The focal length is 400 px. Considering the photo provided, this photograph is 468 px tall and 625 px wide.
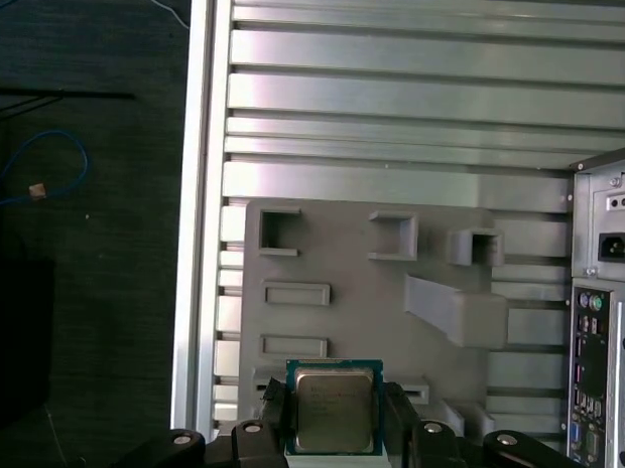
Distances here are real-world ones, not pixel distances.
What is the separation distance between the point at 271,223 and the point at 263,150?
68mm

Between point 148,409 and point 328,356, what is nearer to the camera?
point 328,356

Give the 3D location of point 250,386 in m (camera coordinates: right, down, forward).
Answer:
(-0.053, 0.132, 0.340)

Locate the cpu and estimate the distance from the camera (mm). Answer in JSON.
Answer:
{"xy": [334, 406], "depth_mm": 148}

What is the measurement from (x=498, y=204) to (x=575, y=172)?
0.071 metres

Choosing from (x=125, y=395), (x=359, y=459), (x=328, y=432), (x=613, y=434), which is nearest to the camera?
(x=328, y=432)

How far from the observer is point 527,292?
354mm

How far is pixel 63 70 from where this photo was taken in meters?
1.207

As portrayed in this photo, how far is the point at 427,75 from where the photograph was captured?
0.360 meters

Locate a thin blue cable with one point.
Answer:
(86, 159)

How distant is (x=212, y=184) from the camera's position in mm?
355

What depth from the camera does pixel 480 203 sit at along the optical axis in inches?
14.02

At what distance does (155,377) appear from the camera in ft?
3.849

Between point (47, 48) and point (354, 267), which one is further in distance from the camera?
point (47, 48)

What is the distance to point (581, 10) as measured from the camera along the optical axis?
363 millimetres

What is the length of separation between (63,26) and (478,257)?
141.5cm

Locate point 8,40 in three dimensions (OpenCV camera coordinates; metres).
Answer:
(-0.922, -0.587, 1.208)

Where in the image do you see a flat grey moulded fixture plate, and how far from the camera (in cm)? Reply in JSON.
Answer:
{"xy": [372, 298], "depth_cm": 34.6}

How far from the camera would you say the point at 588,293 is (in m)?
0.323

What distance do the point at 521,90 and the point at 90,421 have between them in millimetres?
1363
